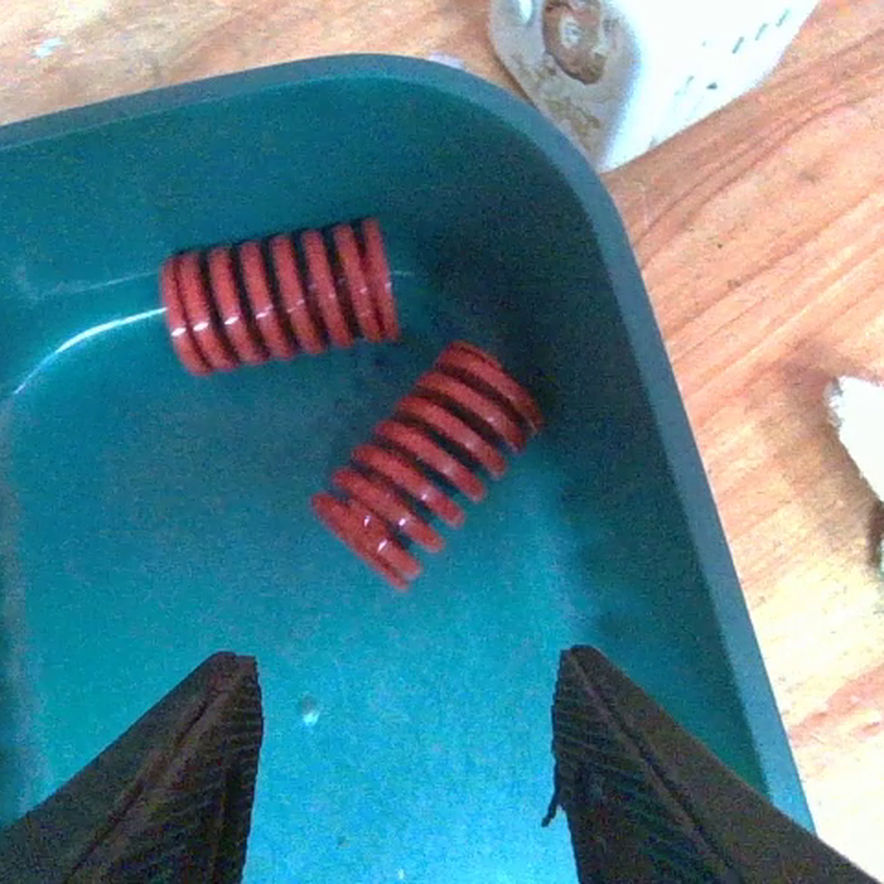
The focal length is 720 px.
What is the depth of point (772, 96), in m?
0.201
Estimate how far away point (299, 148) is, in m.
0.148
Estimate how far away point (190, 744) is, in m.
0.070
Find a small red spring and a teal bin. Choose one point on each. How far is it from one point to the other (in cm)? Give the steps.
Small red spring: at (328, 284), depth ≈ 16.2 cm
Teal bin: at (67, 516), depth ≈ 18.1 cm
Gap in the image plane ≈ 8.8 cm
Depth gap = 18.1 - 16.2 = 1.9 cm
Distance = √(gap in the image plane² + depth gap²) = √(8.8² + 1.9²) = 9.0 cm
